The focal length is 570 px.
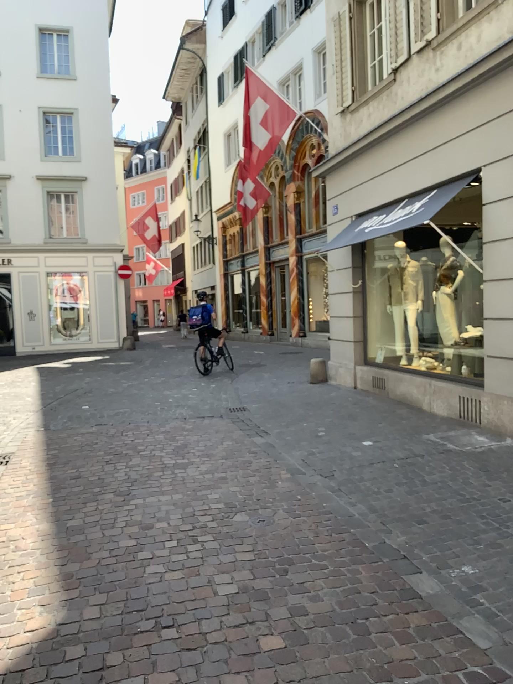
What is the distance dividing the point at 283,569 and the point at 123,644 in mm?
1028

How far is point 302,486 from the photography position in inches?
187

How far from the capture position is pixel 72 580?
10.6 ft

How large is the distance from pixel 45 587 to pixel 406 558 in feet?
6.82

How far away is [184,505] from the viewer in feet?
14.3

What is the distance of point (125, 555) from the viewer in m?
3.50

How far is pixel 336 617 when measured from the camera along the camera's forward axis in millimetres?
2801

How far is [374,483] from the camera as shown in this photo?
4.74 metres

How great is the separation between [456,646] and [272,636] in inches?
32.7

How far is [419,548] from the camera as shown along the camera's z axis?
3.56 metres

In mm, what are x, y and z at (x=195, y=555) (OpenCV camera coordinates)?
(-380, 1310, 3473)

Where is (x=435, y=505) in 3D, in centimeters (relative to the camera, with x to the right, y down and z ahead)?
(132, 122, 423)

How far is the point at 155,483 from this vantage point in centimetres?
491

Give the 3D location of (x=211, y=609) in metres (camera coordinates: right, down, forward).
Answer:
(-0.23, 1.35, 2.87)

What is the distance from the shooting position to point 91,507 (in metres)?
4.38
